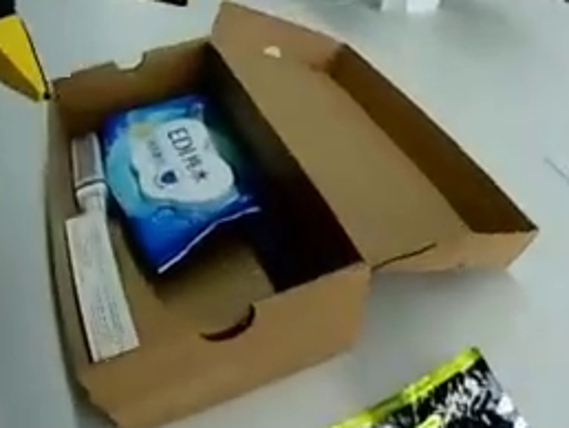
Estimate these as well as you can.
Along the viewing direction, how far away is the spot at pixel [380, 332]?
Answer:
30.3 centimetres
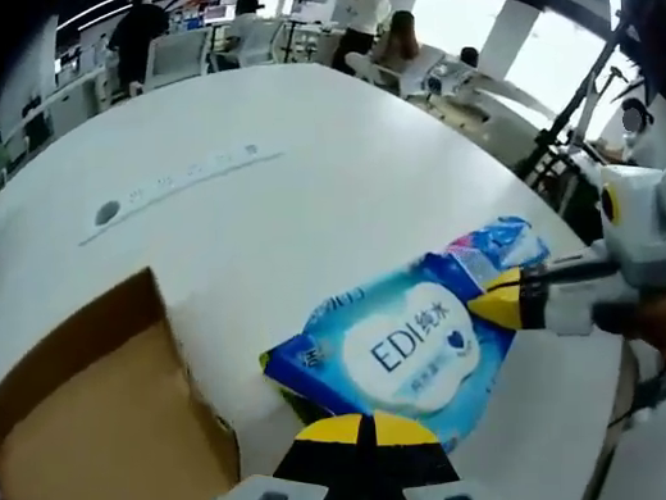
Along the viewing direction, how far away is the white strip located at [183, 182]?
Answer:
29.6 centimetres
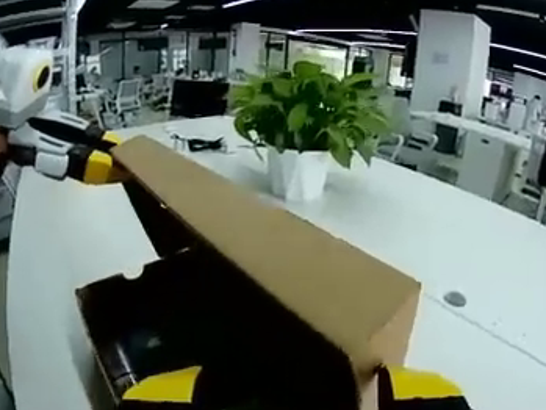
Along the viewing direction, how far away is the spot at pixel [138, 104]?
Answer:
519.4 centimetres
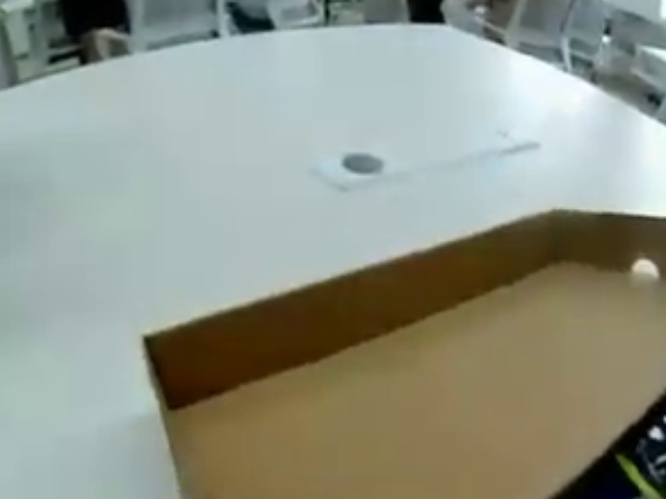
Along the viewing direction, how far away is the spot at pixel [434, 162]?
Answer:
48.0 centimetres
